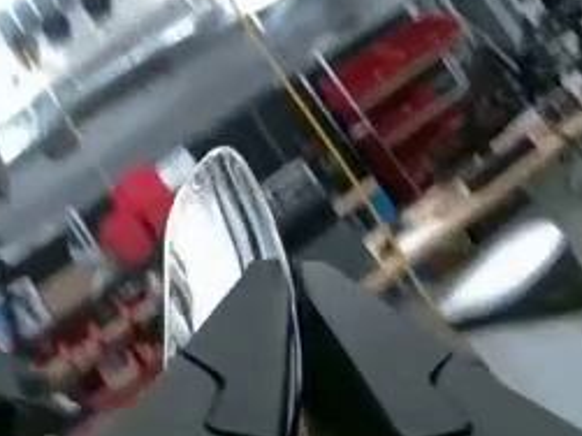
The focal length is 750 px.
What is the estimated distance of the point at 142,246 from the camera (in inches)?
90.05

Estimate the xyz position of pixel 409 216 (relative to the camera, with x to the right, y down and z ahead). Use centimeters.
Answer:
(41.4, -0.9, 276.4)

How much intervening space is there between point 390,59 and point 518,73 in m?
1.97

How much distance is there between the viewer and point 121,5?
4.53 metres

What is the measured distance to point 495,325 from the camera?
86.16 inches

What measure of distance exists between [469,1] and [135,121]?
2495 millimetres

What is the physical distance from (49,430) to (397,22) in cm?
532.4

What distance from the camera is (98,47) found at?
14.975 feet

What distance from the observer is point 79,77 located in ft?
14.96

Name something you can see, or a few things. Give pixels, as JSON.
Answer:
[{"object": "bowl", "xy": [216, 242]}]

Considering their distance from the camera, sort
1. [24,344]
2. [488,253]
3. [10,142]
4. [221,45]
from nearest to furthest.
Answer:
1. [24,344]
2. [488,253]
3. [10,142]
4. [221,45]

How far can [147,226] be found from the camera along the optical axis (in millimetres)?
2298

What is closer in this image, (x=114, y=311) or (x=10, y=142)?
(x=114, y=311)

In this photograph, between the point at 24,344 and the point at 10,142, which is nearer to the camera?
the point at 24,344

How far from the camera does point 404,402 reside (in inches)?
2.66

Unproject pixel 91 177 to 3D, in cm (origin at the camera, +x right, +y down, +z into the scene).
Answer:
(-130.8, -26.5, 478.2)

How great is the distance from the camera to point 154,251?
229.0cm
